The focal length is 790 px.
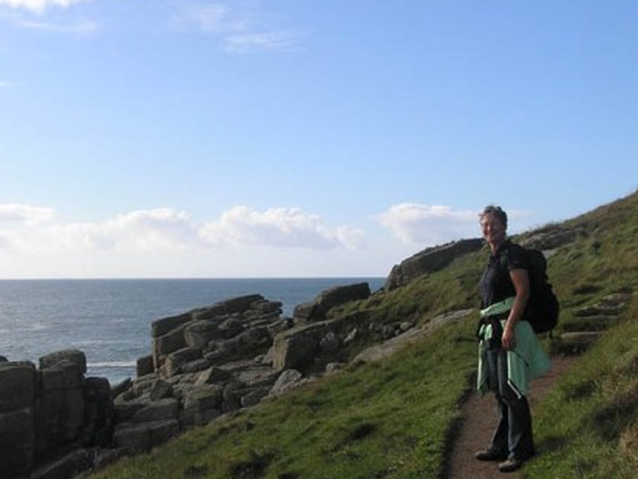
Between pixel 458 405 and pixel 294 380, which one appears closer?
pixel 458 405

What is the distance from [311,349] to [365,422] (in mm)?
17274

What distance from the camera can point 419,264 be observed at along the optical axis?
44254mm

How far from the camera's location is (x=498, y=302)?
10210 millimetres

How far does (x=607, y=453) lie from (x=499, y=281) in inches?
98.4

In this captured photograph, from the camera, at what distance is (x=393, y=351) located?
25.2 metres

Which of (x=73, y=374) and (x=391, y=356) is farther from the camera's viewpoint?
(x=73, y=374)

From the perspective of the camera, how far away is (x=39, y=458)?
1093 inches

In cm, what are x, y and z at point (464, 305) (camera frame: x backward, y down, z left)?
(-3097, 261, -576)

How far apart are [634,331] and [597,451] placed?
17.5 feet

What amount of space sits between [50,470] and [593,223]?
27.6 metres

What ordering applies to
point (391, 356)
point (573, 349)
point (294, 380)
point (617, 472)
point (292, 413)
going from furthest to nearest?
1. point (294, 380)
2. point (391, 356)
3. point (292, 413)
4. point (573, 349)
5. point (617, 472)

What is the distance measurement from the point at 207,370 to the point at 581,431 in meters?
25.7

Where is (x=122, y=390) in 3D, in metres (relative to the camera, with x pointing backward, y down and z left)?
(-38.66, 7.42, 9.64)

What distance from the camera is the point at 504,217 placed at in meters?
10.1

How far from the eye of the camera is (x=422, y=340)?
2429 cm

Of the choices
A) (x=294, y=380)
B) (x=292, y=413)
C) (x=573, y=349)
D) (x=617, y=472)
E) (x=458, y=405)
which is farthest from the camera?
(x=294, y=380)

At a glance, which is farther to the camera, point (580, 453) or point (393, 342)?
point (393, 342)

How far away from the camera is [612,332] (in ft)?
52.5

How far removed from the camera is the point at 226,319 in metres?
43.6

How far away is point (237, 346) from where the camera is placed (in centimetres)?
3831

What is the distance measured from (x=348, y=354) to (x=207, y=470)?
15.4 metres

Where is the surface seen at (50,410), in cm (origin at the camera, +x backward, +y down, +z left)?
(-2874, 625, 981)
